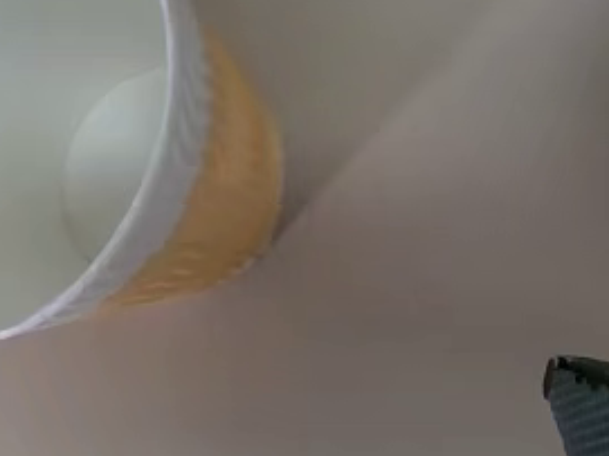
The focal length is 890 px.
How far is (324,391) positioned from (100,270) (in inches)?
3.43

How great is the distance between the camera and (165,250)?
145 mm

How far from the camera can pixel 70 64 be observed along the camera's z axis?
18.9 centimetres

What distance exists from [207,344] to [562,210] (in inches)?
3.22

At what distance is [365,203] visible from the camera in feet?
0.67

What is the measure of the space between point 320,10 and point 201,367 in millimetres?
86

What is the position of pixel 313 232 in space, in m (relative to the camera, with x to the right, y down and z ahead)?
(0.002, 0.001, 0.205)

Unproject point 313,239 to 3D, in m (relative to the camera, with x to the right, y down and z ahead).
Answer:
(0.002, 0.003, 0.205)

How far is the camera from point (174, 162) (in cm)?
12.8

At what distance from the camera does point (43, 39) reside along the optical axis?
0.17 metres

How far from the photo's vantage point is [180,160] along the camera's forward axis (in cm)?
13.2

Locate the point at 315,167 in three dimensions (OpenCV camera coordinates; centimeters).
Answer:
(0.2, -1.3, 20.6)

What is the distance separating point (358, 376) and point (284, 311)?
0.073 ft

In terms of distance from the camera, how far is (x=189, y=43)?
0.13m

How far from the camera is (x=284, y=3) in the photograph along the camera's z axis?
211mm

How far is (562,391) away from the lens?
107 millimetres
